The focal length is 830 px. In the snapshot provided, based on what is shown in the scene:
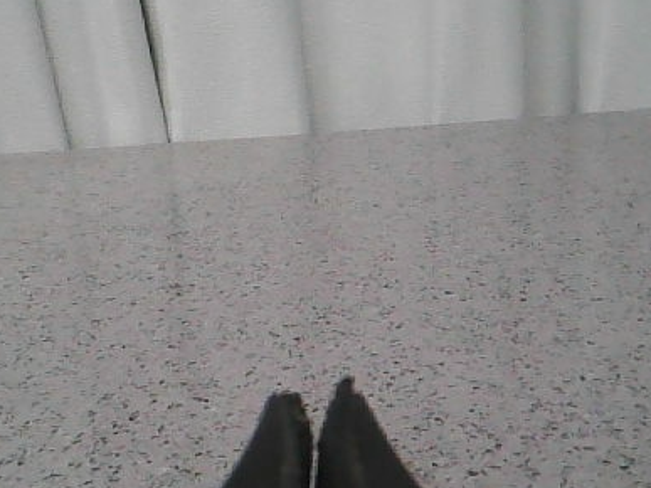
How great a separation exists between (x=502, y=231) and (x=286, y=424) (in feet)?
1.094

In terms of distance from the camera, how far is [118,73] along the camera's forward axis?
579 millimetres

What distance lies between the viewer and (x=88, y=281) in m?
0.394

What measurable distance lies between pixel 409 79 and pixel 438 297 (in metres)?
0.280

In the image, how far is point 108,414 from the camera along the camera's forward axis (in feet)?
0.959

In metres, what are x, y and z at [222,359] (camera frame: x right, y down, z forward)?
(-0.040, 0.044, 0.322)

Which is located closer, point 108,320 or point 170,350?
point 170,350

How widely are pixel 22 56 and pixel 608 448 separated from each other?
0.470 metres

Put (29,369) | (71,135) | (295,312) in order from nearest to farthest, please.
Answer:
(29,369), (295,312), (71,135)

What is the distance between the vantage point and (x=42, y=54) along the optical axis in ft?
1.891

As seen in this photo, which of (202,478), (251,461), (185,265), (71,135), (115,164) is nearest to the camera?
(251,461)

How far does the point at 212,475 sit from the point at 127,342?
0.097 meters

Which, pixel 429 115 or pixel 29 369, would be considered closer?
pixel 29 369

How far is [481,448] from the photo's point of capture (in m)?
0.265

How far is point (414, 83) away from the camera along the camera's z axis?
60.0 cm

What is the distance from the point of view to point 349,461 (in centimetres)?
9.3

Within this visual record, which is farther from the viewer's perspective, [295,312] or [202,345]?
[295,312]

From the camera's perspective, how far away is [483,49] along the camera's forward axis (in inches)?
22.92

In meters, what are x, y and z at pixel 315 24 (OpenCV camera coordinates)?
(-0.007, -0.160, 0.599)

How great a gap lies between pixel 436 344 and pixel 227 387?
8.2 centimetres

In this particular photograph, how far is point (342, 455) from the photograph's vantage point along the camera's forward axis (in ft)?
0.311

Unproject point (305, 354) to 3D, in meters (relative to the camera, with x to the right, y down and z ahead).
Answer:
(-0.008, 0.042, 0.321)

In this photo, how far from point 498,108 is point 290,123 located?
0.152 metres
